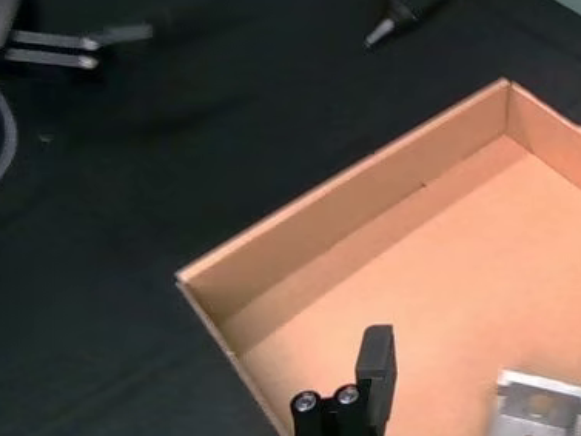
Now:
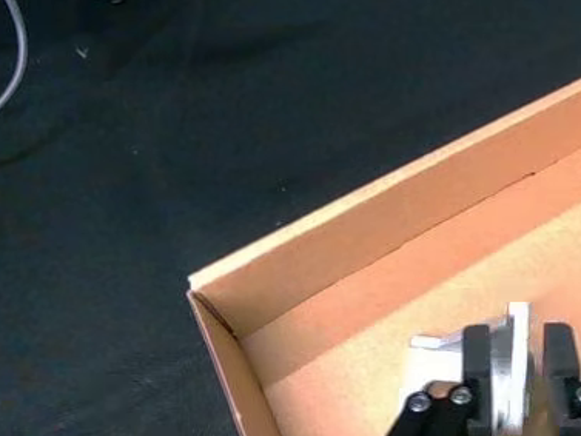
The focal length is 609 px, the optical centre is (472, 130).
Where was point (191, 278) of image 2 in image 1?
[179, 273]
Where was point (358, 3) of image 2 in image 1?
[275, 78]
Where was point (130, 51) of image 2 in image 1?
[88, 133]
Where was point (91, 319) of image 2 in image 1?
[92, 332]
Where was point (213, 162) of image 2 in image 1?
[174, 207]
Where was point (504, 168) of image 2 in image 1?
[401, 181]
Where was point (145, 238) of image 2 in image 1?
[127, 268]
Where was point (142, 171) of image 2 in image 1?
[115, 221]
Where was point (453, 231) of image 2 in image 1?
[369, 231]
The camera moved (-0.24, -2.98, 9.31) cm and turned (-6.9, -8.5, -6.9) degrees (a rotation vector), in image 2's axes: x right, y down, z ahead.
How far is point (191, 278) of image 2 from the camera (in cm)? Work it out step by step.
Match in image 1: (179, 273)
Lens distortion: small
Without the rotation = (179, 273) rotated by (6.9, 8.5, 6.9) degrees = (278, 163)
Shift in y = 163 - 278 = -115 px
Pixels from centre = 163 - 130 = 33 px
Depth = (focal length * move down - pixels from centre * move ahead) / shift = (609 * (-2.98) - 33 * 9.31) / (-115) = (-1814.82 - 307.23) / (-115) = -2122.05 / (-115) = 18.5 cm
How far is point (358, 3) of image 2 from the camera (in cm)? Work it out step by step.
Match in image 1: (275, 78)
Lens distortion: small
Without the rotation = (275, 78) rotated by (6.9, 8.5, 6.9) degrees = (380, -12)
Shift in x = 380 - 358 = 22 px
Pixels from centre = 380 - 472 = -92 px
Depth = (focal length * move right - pixels from centre * move ahead) / shift = (609 * (-0.24) - (-92) * 9.31) / 22 = (-146.16 - (-856.52)) / 22 = 710.36 / 22 = 32.3 cm
